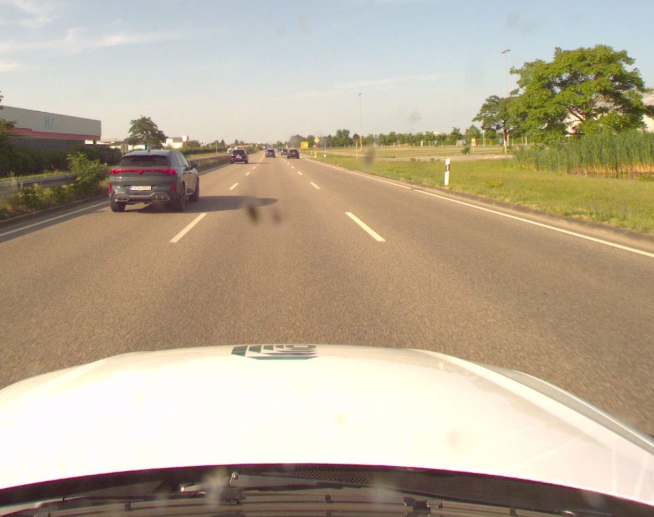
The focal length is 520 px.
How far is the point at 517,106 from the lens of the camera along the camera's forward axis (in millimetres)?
44272

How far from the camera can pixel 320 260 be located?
742 centimetres

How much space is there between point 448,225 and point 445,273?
434cm

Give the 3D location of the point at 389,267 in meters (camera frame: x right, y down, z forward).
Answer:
(0.76, 0.07, 7.05)

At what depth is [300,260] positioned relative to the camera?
733 centimetres

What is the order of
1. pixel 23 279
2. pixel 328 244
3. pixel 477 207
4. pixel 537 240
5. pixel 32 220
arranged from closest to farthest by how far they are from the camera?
pixel 23 279
pixel 328 244
pixel 537 240
pixel 32 220
pixel 477 207

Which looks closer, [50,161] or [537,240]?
[537,240]

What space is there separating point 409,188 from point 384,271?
1356cm

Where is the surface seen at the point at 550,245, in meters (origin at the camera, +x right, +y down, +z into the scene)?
(3.41, -0.27, 8.68)

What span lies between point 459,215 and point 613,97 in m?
34.8

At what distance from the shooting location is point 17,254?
757 cm

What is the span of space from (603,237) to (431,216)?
3.41 metres

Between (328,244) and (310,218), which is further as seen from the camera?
(310,218)

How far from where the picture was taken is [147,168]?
11.1 metres

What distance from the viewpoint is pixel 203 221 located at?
36.6ft

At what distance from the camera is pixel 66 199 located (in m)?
13.7

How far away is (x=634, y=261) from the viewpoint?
7590mm

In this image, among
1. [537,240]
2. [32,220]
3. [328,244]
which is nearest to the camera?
[328,244]

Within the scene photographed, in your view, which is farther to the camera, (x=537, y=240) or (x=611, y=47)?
(x=611, y=47)

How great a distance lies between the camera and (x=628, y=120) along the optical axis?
129 feet

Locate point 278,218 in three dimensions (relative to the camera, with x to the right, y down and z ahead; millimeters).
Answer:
(-1110, -883, 11475)

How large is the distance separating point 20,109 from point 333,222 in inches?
3129

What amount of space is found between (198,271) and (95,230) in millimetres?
4414
